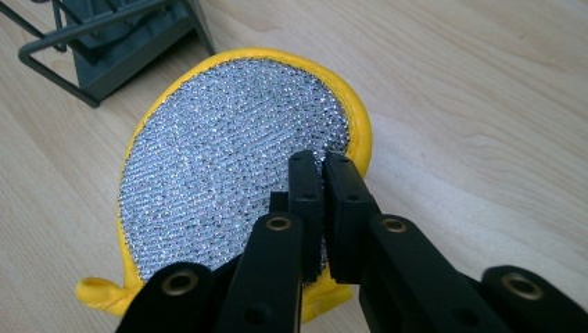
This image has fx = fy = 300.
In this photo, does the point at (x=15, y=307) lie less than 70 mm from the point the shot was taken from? No.
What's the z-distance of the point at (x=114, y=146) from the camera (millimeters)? 197 mm.
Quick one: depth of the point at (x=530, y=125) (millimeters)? 186 mm.
